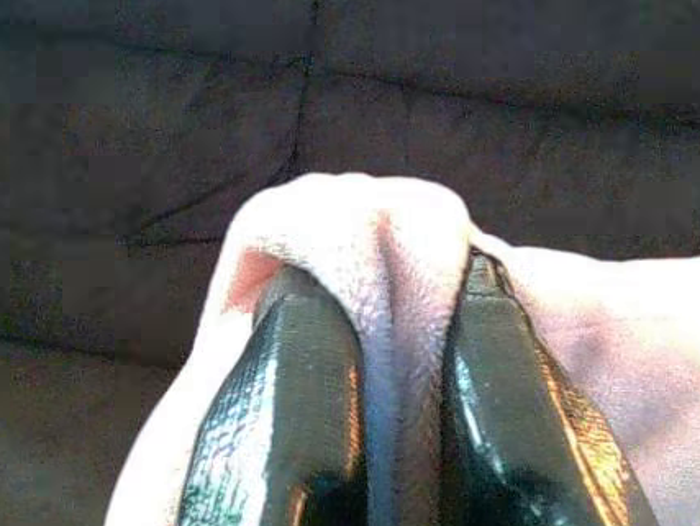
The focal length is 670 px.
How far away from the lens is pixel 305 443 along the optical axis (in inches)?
2.30

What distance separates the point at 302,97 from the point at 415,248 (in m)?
0.580

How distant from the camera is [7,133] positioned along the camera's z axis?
628mm

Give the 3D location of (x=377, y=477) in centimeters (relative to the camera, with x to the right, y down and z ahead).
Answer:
(0.3, 2.3, 7.2)

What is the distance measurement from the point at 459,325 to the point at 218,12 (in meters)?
0.602

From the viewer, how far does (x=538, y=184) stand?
2.034 ft

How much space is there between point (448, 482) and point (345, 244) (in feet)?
0.095

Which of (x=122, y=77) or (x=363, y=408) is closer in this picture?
(x=363, y=408)

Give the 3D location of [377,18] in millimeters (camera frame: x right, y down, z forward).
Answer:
(25, -225, 604)

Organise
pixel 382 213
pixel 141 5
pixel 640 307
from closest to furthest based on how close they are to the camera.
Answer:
pixel 382 213 → pixel 640 307 → pixel 141 5

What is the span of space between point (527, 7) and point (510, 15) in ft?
0.050

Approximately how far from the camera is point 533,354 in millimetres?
68

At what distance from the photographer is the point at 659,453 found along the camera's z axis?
10.1 cm

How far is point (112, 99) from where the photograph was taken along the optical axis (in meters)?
0.626

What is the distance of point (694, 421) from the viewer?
0.103 m

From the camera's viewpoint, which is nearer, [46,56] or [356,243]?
[356,243]

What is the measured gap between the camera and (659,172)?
617 mm

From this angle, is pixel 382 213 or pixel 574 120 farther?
pixel 574 120

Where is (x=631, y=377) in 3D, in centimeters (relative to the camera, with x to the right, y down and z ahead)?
(4.3, 1.7, 10.4)

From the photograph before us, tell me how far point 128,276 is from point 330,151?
0.232 meters

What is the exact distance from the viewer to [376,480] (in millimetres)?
72

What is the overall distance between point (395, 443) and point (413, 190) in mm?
38

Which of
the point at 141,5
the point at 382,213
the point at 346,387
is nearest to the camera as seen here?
the point at 346,387
